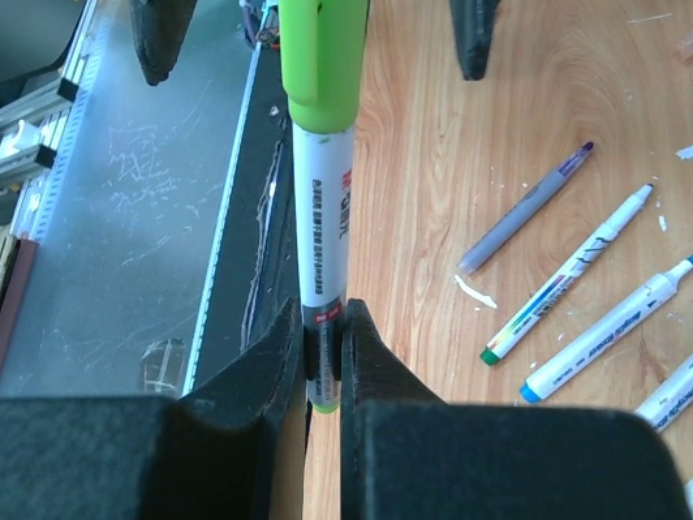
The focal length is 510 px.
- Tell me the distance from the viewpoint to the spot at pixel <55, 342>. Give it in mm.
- 557 mm.
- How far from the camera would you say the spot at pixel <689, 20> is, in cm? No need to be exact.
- That's 28 cm.
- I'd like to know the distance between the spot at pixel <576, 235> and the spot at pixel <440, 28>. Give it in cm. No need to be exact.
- Around 20 cm.
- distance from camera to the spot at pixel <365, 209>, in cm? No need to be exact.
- About 38 cm from the camera.
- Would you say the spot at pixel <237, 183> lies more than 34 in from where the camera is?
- No.
